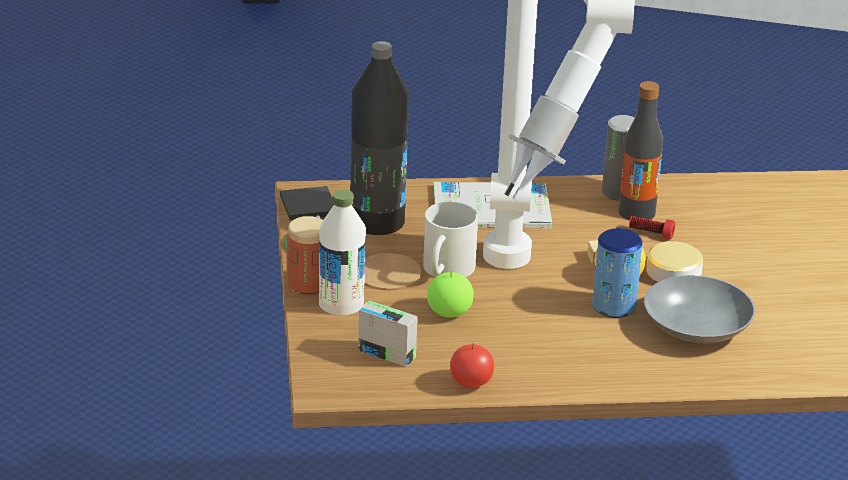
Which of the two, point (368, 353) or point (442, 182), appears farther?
point (442, 182)

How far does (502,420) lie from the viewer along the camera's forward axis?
3.08m

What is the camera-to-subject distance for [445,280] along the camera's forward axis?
3.22 m

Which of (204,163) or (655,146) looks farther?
(204,163)

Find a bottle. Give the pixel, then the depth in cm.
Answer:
(341, 257), 318.8 cm

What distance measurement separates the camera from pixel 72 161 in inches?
215.11

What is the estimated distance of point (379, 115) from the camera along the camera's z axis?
3.32m

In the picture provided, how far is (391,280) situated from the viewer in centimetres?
331.9

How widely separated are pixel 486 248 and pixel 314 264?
0.929 ft

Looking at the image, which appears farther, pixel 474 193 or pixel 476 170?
pixel 476 170

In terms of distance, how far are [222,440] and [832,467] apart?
4.138 ft

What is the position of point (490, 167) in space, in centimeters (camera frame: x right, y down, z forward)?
(16.8, -18.3, 550.8)

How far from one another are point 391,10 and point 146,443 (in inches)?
83.55

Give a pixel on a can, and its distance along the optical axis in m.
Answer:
[673,260], 3.337 m

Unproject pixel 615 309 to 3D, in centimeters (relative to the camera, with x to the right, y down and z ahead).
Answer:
(28.5, 10.4, 324.7)

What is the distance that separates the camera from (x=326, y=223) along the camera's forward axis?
318.4 centimetres

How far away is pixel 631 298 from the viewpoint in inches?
127.81

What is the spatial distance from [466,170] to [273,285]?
71.6 cm

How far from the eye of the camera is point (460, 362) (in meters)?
3.06
